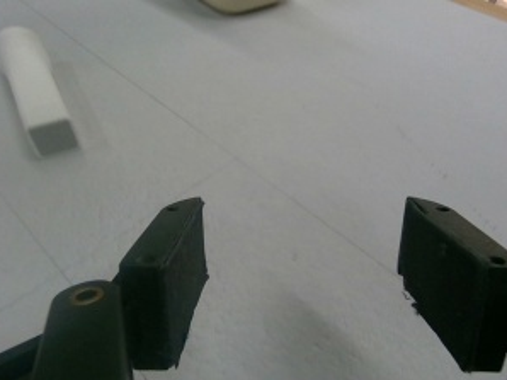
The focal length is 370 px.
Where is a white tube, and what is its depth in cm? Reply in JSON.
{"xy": [38, 92], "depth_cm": 17.5}
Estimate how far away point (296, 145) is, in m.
0.197
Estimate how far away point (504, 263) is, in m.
0.067
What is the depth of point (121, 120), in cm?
19.8
